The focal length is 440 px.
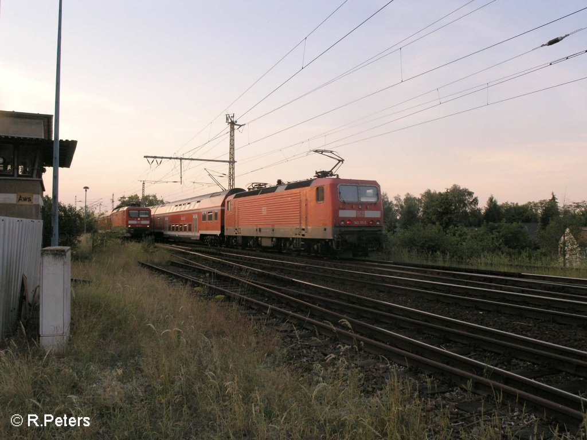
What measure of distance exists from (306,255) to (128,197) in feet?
208

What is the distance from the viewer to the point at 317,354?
557 cm

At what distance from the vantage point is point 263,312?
8.28 metres

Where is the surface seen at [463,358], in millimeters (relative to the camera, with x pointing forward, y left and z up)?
(4855, -1891, -1547)

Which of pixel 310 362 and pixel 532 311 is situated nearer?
pixel 310 362

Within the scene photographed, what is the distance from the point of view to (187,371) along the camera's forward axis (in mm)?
4434

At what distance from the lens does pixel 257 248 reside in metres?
22.9

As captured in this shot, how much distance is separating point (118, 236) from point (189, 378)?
62.8ft

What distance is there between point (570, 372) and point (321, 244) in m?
12.9

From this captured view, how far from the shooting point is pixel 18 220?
6.12 m

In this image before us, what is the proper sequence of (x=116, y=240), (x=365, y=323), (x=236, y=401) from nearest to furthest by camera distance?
1. (x=236, y=401)
2. (x=365, y=323)
3. (x=116, y=240)

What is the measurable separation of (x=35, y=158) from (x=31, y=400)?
13292 millimetres

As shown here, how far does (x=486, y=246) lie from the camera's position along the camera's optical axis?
1917 centimetres

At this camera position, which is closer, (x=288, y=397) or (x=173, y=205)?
(x=288, y=397)

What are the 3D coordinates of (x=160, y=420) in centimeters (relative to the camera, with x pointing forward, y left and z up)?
(354, 108, -163)

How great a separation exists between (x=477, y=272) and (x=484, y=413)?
962 cm

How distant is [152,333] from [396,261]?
1223cm

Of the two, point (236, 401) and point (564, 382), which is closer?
point (236, 401)

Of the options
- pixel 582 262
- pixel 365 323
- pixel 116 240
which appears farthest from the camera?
pixel 116 240

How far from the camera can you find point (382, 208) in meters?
17.8

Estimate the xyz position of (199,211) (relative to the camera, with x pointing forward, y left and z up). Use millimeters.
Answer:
(28734, 6172, 585)

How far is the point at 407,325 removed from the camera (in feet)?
22.2

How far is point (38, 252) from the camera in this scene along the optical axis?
328 inches
